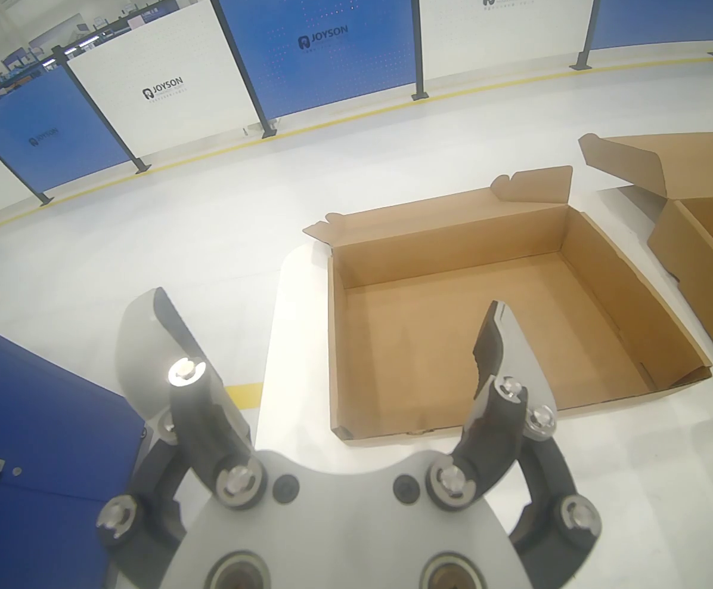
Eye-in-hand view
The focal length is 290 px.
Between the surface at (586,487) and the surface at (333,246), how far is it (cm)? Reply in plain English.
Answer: Straight-line distance, the surface at (333,246) to the surface at (586,487): 35.6 centimeters.
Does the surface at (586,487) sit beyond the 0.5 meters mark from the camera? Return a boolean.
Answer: False
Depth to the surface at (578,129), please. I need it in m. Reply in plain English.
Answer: Along the camera's viewing axis, the surface at (578,129) is 1.849 meters out.
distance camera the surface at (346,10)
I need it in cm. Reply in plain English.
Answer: Along the camera's viewing axis, the surface at (346,10) is 206.4 centimeters out.
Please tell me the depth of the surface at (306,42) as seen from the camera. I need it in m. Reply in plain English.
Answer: The camera is separated from the surface at (306,42) by 2.208 meters.
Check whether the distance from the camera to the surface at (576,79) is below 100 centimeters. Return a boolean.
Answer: False
